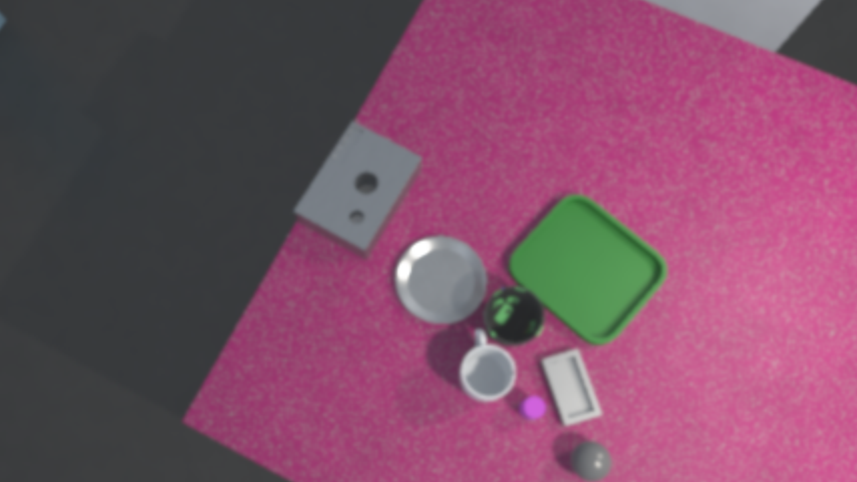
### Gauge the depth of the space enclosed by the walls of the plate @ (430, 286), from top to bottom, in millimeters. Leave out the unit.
8

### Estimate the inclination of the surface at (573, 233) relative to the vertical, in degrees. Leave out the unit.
90

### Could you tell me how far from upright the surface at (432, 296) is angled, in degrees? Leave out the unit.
90

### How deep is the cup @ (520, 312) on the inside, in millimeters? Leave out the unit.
58

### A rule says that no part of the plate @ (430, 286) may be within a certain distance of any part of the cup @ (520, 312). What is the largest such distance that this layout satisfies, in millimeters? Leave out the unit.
17

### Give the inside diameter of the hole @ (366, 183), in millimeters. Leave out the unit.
38

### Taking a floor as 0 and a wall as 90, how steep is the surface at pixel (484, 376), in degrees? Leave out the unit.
0

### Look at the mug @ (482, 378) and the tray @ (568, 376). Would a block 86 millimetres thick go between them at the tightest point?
no

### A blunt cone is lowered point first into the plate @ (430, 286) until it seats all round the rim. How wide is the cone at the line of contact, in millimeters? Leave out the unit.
135

